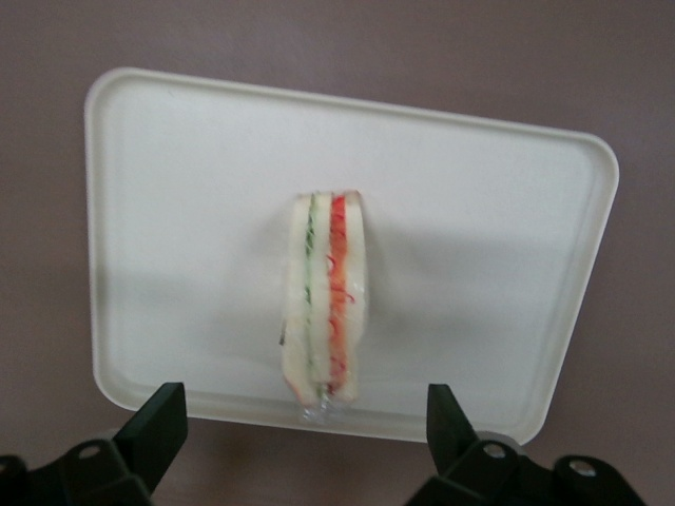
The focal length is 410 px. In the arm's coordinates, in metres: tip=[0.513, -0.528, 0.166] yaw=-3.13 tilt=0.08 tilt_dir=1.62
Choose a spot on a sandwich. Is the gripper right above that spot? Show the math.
Sandwich: pixel (326, 299)
Where the gripper would land: (319, 307)
Offset right in the picture ≈ 0.004 m
Offset up in the picture ≈ 0.004 m
Picture right, in the arm's axes = (cos(yaw), sin(yaw)) = (cos(-3.13), sin(-3.13)) = (-1.000, -0.012)
Picture up, in the arm's axes = (-sin(yaw), cos(yaw)) = (0.012, -1.000)
Move = offset right · picture right + offset up · picture up = 0.004 · (-1.000, -0.012) + 0.004 · (0.012, -1.000) = (-0.004, -0.004) m
Goal = tip + move = (0.513, -0.528) + (-0.004, -0.004) = (0.509, -0.532) m
Length of the move = √((-0.004)² + (-0.004)²) = 0.006 m
Lined up (within 0.02 m)? 0.006 < 0.02, so yes
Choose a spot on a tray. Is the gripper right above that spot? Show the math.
Tray: pixel (191, 210)
Where the gripper would land: (319, 307)
Offset right in the picture ≈ -0.097 m
Offset up in the picture ≈ 0.052 m
Picture right, in the arm's axes = (cos(yaw), sin(yaw)) = (cos(-3.13), sin(-3.13)) = (-1.000, -0.012)
Picture up, in the arm's axes = (-sin(yaw), cos(yaw)) = (0.012, -1.000)
Move = offset right · picture right + offset up · picture up = -0.097 · (-1.000, -0.012) + 0.052 · (0.012, -1.000) = (0.098, -0.051) m
Goal = tip + move = (0.513, -0.528) + (0.098, -0.051) = (0.611, -0.579) m
Length of the move = √(0.098² + (-0.051)²) = 0.110 m
Lined up (within 0.02 m)? 0.110 ≥ 0.02, so no
